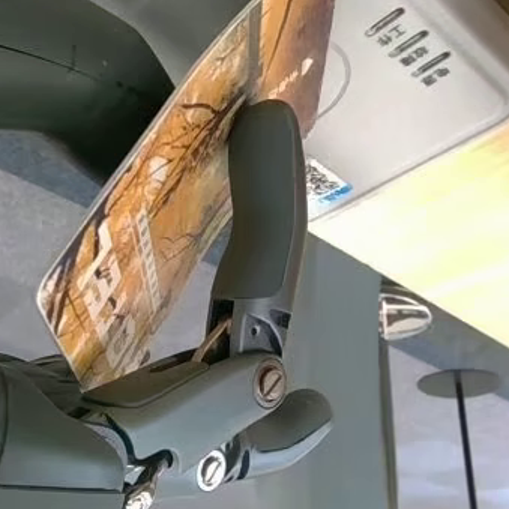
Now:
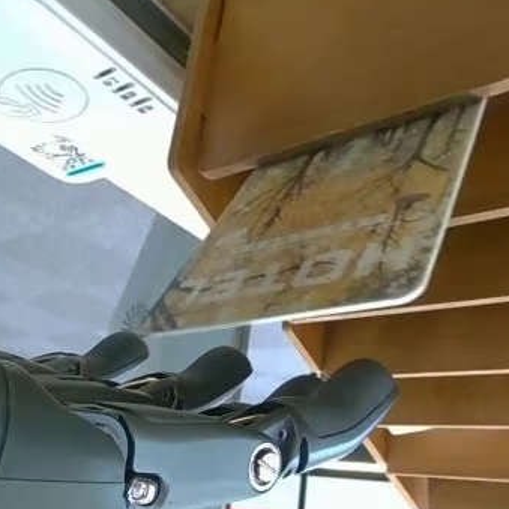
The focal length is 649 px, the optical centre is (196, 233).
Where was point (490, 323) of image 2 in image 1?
out of view
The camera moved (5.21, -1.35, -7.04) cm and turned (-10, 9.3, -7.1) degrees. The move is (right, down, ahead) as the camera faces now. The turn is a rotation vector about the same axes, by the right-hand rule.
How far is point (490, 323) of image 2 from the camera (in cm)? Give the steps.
In image 1: out of view, so can't triangulate
Depth ≈ 17.1 cm
